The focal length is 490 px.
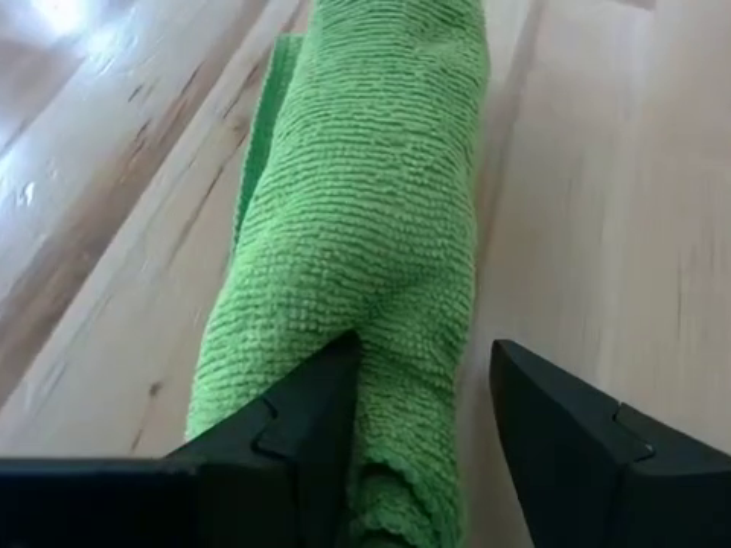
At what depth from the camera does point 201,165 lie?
151 mm

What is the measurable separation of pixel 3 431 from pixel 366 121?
114 mm

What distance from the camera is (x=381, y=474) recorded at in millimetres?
89

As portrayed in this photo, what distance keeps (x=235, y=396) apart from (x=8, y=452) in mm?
70

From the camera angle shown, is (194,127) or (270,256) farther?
(194,127)

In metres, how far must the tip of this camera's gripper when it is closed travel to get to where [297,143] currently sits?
0.058

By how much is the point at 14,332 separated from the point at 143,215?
0.145 feet

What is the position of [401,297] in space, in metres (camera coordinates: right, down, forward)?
(0.007, 0.005, 0.100)

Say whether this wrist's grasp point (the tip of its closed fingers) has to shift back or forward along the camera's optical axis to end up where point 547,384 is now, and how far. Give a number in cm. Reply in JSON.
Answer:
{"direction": "back", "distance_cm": 2.8}

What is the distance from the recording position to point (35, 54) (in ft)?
0.551

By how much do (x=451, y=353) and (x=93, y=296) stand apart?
0.097m

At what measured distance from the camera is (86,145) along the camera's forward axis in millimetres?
153

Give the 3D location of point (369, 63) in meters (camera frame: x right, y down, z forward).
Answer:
(0.001, -0.050, 0.117)

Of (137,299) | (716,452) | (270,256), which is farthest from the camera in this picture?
(137,299)

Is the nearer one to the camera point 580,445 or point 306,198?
point 580,445

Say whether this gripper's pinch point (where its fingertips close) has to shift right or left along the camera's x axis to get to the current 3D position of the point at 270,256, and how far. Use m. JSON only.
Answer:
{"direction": "left", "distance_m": 0.034}

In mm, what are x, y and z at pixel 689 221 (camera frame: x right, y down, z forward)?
(95, -16, 140)

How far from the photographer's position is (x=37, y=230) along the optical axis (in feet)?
0.466

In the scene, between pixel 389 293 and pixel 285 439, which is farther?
pixel 389 293

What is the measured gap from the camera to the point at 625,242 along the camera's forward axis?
0.138m

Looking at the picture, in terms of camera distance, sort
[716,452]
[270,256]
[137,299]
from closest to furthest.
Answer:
[716,452] < [270,256] < [137,299]

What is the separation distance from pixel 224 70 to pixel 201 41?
0.016 meters

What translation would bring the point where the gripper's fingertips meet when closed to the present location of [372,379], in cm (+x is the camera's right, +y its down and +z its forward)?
(-1.4, 0.0, -1.3)

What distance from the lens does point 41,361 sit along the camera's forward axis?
5.04 inches

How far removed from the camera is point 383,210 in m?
0.100

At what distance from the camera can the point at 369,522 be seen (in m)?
0.084

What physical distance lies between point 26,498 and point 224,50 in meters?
0.164
